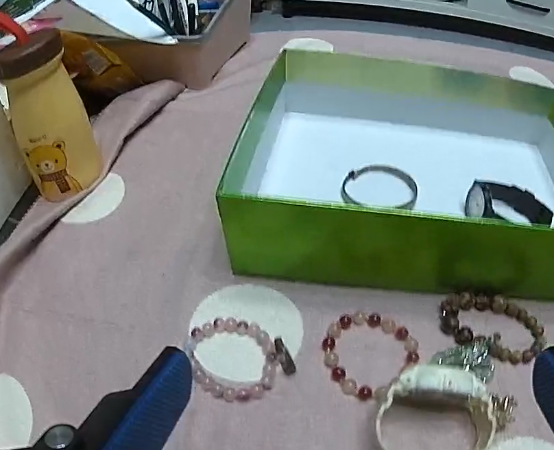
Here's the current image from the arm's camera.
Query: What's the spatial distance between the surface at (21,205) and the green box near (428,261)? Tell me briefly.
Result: Roughly 0.360 meters in a straight line.
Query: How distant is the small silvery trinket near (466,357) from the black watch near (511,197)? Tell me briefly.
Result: ~0.161 meters
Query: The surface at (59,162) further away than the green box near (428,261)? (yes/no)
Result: yes
